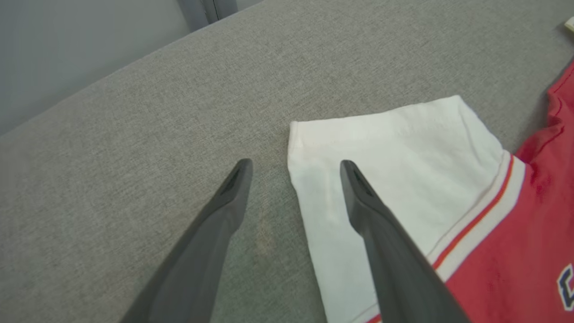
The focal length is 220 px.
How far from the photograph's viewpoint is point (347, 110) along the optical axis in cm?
15.6

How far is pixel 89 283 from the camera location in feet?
0.379

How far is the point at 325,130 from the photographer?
0.150 metres

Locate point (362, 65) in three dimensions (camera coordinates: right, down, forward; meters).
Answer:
(0.059, -0.068, 0.170)

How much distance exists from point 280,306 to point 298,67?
0.159m

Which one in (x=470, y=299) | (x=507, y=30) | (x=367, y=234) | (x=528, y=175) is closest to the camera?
(x=367, y=234)

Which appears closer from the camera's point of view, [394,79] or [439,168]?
[439,168]

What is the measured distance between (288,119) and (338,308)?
0.390ft

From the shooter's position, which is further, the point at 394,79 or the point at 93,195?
the point at 394,79

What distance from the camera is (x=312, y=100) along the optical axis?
0.158m

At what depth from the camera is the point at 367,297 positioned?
0.403 ft

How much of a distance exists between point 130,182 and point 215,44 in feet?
0.393

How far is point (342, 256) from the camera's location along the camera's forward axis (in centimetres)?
12.8

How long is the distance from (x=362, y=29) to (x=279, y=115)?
10.9 cm

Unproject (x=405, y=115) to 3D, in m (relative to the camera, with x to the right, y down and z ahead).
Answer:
(0.085, -0.027, 0.155)

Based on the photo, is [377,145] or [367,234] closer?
[367,234]

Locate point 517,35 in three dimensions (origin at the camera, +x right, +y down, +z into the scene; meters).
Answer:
(0.221, -0.113, 0.194)

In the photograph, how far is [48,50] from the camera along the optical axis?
343 millimetres

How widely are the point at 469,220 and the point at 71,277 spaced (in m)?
0.238

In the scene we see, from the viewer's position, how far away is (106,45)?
39.4cm

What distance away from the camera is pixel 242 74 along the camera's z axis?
6.42 inches

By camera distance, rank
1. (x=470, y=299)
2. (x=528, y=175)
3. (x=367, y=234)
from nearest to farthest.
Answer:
1. (x=367, y=234)
2. (x=470, y=299)
3. (x=528, y=175)

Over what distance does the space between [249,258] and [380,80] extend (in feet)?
0.506
